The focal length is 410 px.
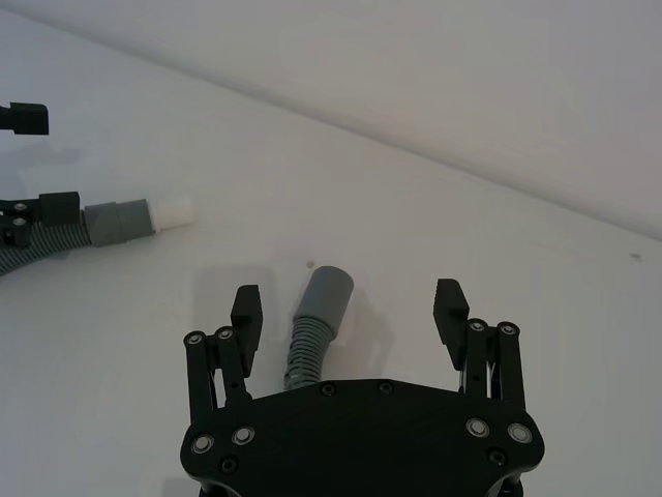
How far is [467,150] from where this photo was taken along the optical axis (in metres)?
0.367

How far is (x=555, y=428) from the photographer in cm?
22.9

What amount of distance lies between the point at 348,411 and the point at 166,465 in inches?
4.97

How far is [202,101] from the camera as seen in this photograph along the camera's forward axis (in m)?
0.368

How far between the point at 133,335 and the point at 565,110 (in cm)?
34.0

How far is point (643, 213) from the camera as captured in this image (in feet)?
1.126

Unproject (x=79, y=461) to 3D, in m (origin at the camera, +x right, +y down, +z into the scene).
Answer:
(-0.115, 0.097, 0.183)

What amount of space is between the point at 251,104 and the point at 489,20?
21.2 centimetres

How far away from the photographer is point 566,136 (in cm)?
32.5

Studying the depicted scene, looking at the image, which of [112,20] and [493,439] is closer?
[493,439]

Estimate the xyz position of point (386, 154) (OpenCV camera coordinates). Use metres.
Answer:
(0.048, -0.084, 0.365)

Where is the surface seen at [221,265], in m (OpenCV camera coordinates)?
(-0.070, 0.011, 0.257)

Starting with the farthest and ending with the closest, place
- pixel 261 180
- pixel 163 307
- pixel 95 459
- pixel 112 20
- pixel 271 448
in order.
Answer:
pixel 112 20 → pixel 261 180 → pixel 163 307 → pixel 95 459 → pixel 271 448

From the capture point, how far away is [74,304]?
22.6 cm

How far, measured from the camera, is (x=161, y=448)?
0.624 feet

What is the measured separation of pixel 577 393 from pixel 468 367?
157 millimetres

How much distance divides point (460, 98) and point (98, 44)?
357mm

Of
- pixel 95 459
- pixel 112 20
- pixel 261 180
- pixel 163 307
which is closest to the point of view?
pixel 95 459

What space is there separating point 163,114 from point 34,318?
0.202 metres

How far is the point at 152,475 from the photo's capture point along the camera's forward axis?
0.183 meters

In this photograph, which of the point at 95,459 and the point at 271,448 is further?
the point at 95,459

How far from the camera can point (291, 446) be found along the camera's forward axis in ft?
0.325
